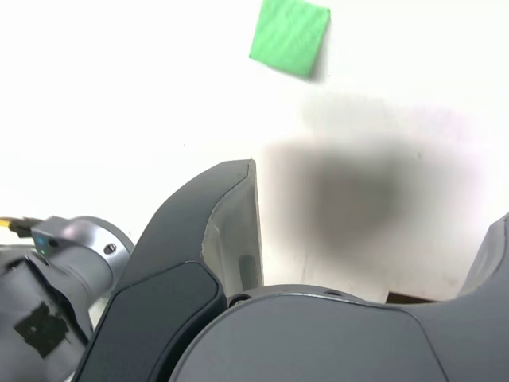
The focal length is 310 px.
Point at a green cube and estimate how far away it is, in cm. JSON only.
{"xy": [292, 25], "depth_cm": 18.3}
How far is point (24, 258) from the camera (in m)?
0.26
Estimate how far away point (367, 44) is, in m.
0.21
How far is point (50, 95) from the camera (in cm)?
28.4
